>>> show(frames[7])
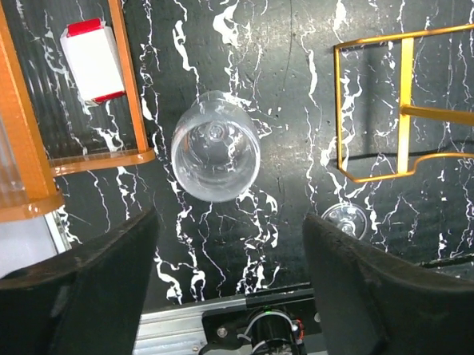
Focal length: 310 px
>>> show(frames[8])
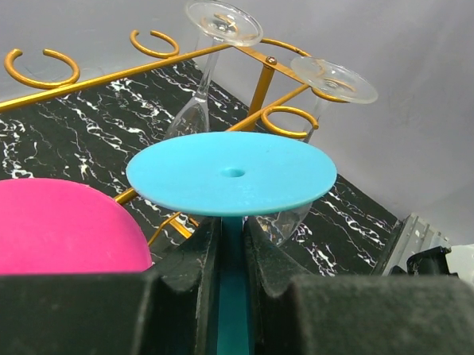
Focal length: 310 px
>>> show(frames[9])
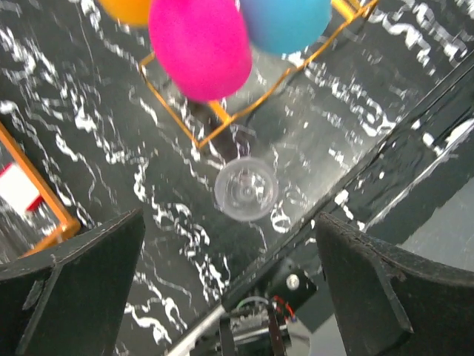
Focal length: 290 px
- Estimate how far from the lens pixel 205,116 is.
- 18.2 inches
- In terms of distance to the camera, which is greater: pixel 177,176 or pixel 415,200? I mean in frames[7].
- Pixel 415,200
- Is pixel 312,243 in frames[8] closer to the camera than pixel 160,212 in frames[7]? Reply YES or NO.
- NO
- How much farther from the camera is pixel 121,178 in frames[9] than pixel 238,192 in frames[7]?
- 9.8 inches
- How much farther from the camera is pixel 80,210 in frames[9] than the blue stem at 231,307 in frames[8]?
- 13.7 inches
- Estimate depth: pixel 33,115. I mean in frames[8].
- 22.7 inches
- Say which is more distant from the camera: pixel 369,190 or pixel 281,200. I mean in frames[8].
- Pixel 369,190
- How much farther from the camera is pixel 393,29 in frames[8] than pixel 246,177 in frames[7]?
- 14.5 inches
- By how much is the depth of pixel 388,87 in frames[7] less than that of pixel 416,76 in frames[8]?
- 9.1 inches
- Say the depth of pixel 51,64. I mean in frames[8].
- 24.5 inches
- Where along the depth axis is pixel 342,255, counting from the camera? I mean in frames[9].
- 4.4 inches
